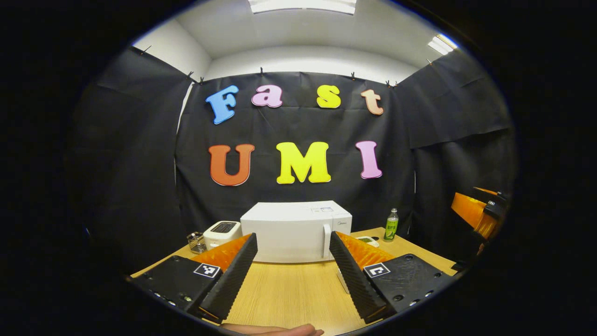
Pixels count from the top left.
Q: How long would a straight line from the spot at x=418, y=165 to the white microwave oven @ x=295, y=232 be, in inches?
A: That's roughly 39.9 inches.
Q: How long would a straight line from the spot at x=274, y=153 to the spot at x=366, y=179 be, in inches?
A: That's roughly 23.6 inches.
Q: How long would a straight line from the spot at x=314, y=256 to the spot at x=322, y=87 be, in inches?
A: That's roughly 45.5 inches.
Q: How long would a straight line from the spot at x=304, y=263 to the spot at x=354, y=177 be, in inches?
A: That's roughly 24.9 inches.
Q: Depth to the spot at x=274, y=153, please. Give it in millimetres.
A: Approximately 881 millimetres.
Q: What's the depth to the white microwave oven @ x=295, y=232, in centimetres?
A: The depth is 45.9 centimetres.
